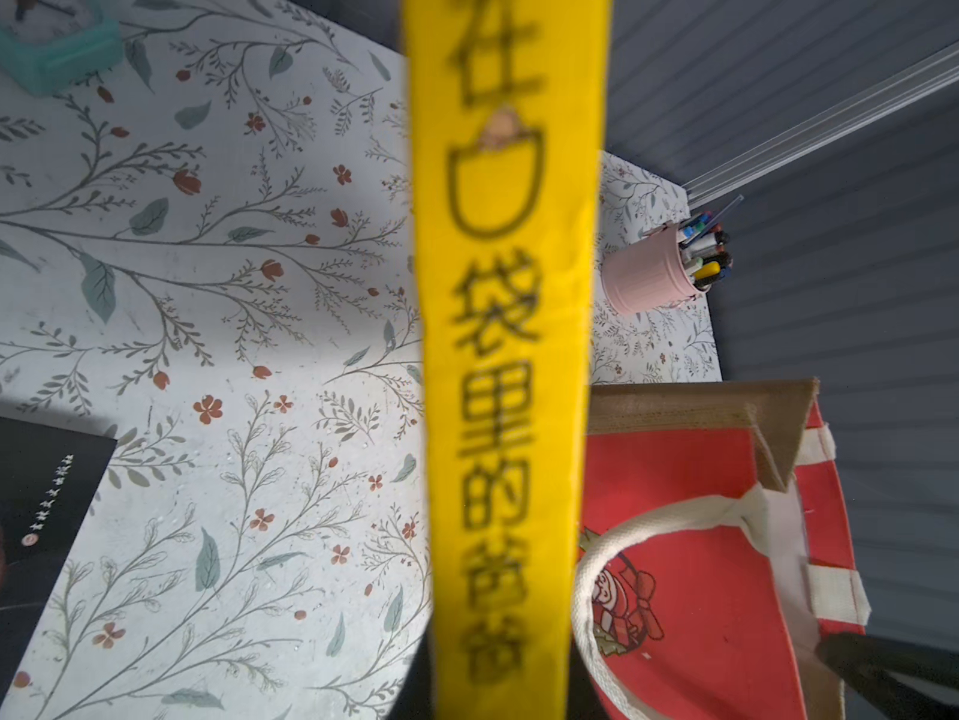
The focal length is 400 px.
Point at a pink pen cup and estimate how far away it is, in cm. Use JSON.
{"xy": [643, 271], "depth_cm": 53.6}
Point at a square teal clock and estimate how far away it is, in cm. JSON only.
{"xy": [47, 41], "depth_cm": 22.7}
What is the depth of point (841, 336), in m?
0.656
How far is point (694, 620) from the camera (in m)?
0.254
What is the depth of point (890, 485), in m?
0.615
